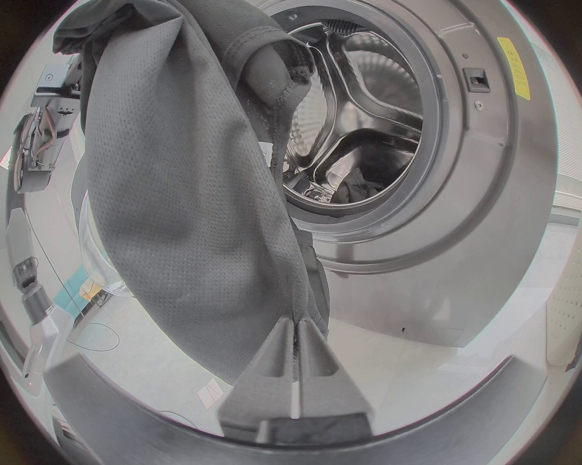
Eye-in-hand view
Can you tell how far the point at (424,330) is from the camera?
1) 21.9 centimetres 2) 8.3 centimetres 3) 13.5 centimetres
1
Can you tell how far the point at (410,191) is from the camera?
1) 32.9 centimetres 2) 20.8 centimetres 3) 52.0 centimetres 4) 13.2 centimetres
4
Can you tell how far the point at (416,272) is from the camera?
1) 17.5 centimetres 2) 8.8 centimetres
1
Can you tell how far the point at (311,219) is from the camera?
1) 26.5 centimetres 2) 18.6 centimetres 3) 37.7 centimetres
1
